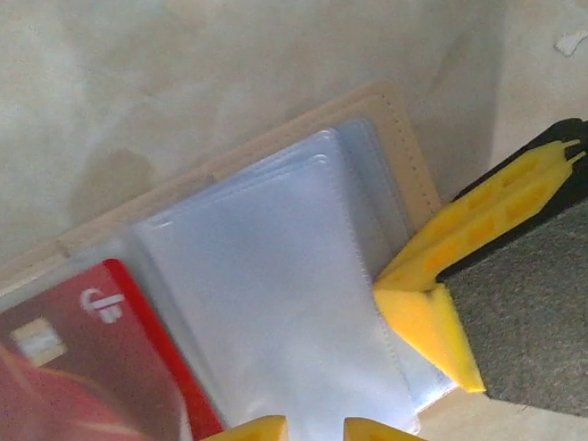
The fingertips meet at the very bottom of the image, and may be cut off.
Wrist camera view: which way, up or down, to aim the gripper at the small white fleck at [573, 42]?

Up

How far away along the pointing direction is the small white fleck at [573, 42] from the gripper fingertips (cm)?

10.6 centimetres

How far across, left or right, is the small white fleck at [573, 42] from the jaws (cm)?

Right by 9.0 centimetres

